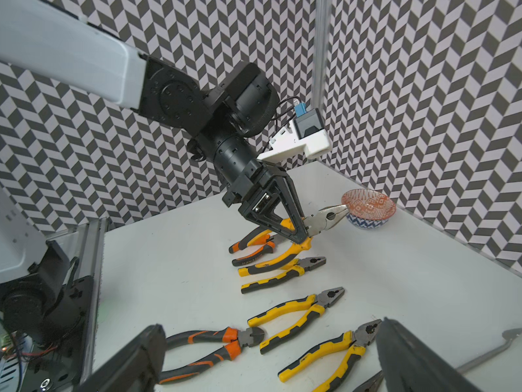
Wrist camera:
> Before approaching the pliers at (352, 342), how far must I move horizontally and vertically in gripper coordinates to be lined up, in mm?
The gripper should go 137mm right and 223mm down.
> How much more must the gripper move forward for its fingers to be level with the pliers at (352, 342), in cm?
14.2cm from the fingertips.
